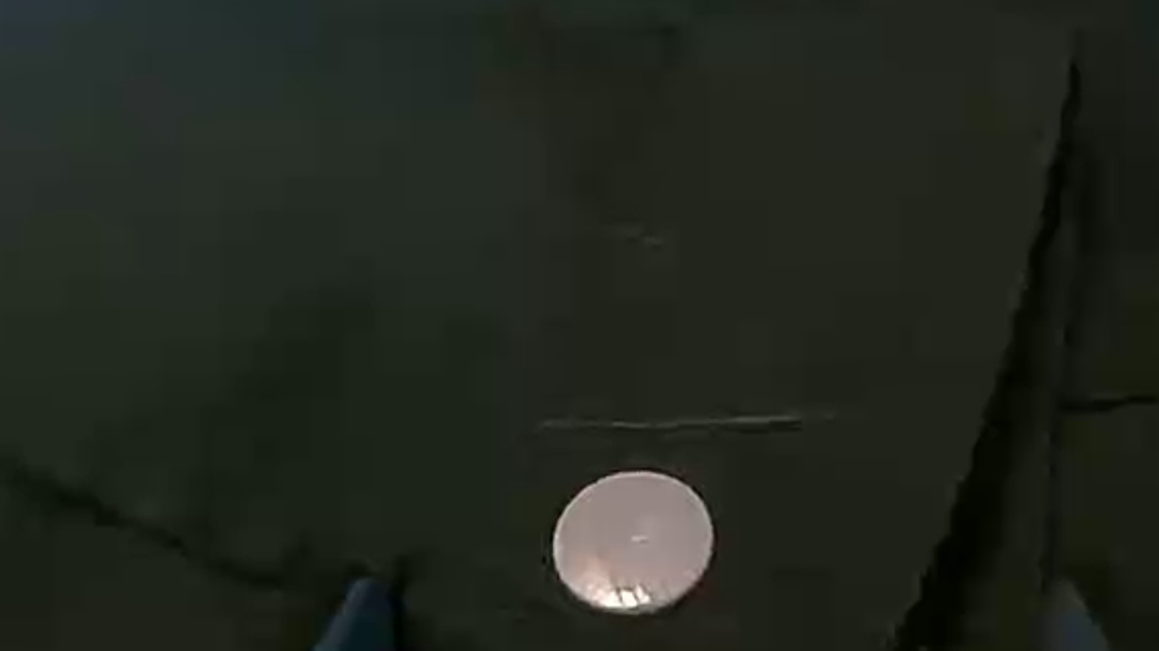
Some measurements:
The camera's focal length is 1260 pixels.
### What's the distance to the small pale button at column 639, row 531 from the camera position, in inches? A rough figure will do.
4in.

